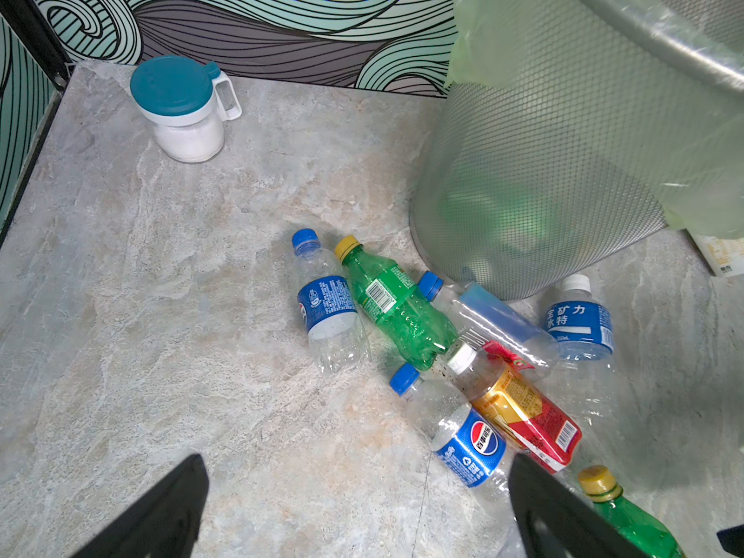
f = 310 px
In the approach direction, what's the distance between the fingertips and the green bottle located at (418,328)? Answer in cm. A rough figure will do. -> 20 cm
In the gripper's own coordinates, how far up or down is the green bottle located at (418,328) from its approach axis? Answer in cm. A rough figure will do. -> down 9 cm
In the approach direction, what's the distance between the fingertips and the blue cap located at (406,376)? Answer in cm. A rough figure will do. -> 18 cm
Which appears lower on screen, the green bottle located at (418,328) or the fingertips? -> the fingertips
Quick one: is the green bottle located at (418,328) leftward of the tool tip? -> no
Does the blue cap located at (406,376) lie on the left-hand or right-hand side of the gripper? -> right
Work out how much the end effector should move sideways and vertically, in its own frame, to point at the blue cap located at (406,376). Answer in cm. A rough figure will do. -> right 5 cm, down 13 cm
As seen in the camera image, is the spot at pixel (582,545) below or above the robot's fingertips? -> below
